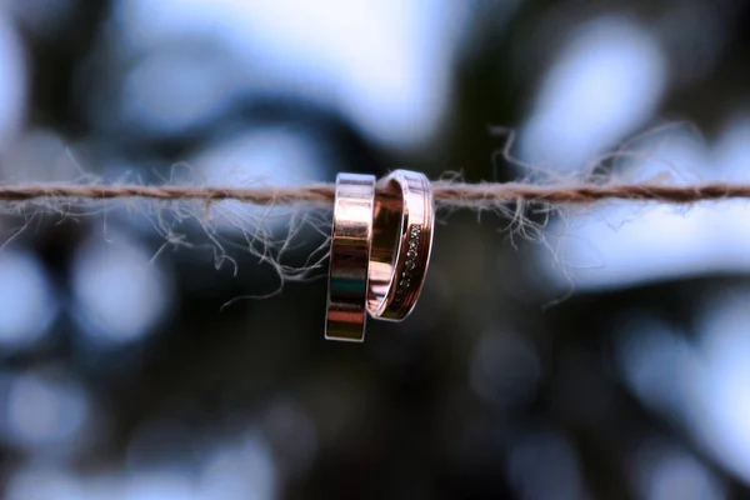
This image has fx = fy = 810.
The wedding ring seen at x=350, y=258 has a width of 0.005 metres.
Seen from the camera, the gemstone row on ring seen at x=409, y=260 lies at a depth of 0.107 metres.
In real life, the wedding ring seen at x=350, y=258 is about 0.022 metres long.
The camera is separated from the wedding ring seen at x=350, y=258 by 0.106 metres.
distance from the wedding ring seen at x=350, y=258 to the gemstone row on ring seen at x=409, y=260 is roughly 0.008 metres
